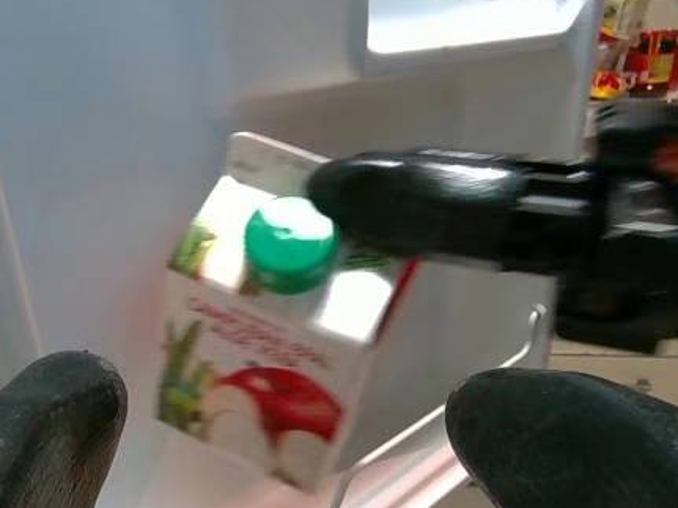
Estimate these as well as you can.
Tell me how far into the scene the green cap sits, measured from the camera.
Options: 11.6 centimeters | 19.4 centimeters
19.4 centimeters
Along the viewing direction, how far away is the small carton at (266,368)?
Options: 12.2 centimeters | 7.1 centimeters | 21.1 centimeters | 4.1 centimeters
21.1 centimeters
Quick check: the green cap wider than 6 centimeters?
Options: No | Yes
No
